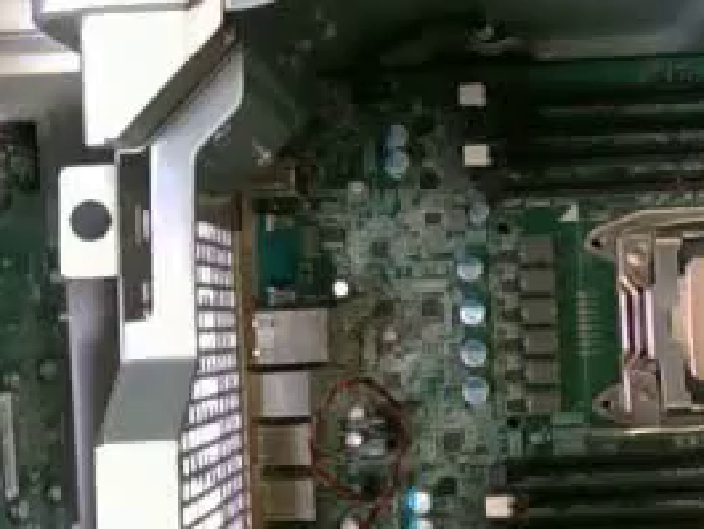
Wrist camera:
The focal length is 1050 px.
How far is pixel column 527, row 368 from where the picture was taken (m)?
0.348 meters.
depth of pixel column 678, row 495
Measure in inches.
13.4 inches.
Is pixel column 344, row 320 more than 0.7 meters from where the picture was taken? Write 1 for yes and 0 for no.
0
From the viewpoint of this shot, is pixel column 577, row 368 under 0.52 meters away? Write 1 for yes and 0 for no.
1
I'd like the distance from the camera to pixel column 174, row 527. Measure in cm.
21.3 centimeters.
